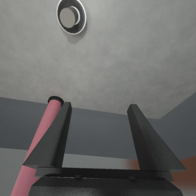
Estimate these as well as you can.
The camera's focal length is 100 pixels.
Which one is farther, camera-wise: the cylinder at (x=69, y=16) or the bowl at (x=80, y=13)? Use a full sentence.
Between the cylinder at (x=69, y=16) and the bowl at (x=80, y=13), the more distant from the lens is the bowl.
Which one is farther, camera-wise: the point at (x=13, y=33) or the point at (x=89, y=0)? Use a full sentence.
Between the point at (x=13, y=33) and the point at (x=89, y=0), the more distant from the lens is the point at (x=13, y=33).
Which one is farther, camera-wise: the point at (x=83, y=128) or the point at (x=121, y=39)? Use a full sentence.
Between the point at (x=83, y=128) and the point at (x=121, y=39), the more distant from the lens is the point at (x=83, y=128).
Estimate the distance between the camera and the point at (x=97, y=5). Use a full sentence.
Measured from the camera, the point at (x=97, y=5) is 27.0cm away.
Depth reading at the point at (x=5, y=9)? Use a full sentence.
The depth of the point at (x=5, y=9) is 26.6cm.
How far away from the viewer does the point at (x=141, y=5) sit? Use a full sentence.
Along the camera's viewing axis, the point at (x=141, y=5) is 27.5cm out.
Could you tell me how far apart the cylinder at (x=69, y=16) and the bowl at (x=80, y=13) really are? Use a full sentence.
Between the cylinder at (x=69, y=16) and the bowl at (x=80, y=13), the distance is 6.4cm.
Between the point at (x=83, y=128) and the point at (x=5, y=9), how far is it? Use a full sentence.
The point at (x=5, y=9) and the point at (x=83, y=128) sit about 219.5cm from each other.
